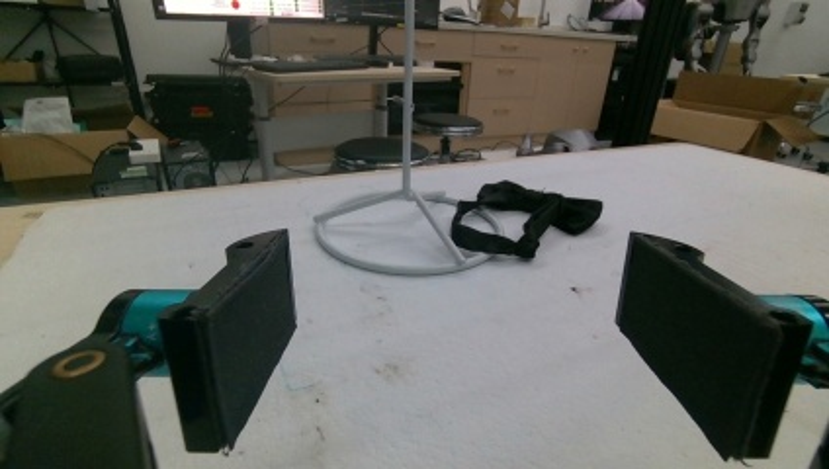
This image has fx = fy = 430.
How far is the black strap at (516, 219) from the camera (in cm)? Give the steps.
True size ≈ 9.9 cm
Endpoints: (457, 212), (587, 228)
Size in pixels = √((587 - 457)² + (228 - 212)²) = 131 px
Distance from the camera = focal length · true size / size in pixels = 430 · 9.9 / 131 = 32.5 cm
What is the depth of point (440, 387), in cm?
17.8
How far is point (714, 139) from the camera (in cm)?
178.5
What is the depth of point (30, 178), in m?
1.811
